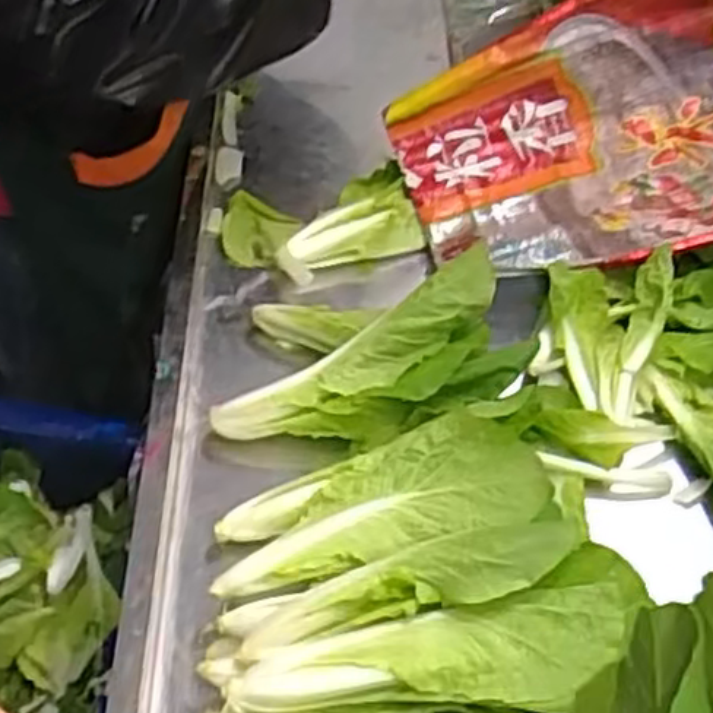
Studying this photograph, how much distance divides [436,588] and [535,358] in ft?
0.713

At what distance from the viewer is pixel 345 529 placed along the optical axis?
593mm

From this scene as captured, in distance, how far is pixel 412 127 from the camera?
833mm

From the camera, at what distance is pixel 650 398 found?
0.686 meters

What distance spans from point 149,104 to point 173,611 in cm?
36.5

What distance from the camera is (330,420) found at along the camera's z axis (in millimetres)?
677

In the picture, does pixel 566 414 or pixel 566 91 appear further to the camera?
pixel 566 91

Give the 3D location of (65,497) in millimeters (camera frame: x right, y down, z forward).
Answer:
(-294, 143, 1041)

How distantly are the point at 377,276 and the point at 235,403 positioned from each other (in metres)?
0.191

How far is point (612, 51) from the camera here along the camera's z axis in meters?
0.822

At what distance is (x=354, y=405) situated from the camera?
2.203 ft

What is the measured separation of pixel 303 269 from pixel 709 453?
1.043ft

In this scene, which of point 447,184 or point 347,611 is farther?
point 447,184

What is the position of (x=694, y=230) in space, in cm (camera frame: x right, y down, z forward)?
(24.1, -9.0, 73.0)

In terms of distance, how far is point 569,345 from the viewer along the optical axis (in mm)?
699

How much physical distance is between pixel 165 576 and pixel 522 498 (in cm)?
22.1

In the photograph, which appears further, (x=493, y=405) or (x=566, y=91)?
(x=566, y=91)

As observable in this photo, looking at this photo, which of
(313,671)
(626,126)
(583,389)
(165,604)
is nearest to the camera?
(313,671)

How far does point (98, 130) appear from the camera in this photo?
81.0cm

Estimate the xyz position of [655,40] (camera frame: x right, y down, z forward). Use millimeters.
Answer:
(238, -252, 823)

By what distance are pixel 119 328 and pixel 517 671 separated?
0.527 metres

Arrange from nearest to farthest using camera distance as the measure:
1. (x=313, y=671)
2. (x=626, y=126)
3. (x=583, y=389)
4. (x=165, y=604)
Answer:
(x=313, y=671) < (x=165, y=604) < (x=583, y=389) < (x=626, y=126)

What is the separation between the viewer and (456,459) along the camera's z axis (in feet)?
2.012
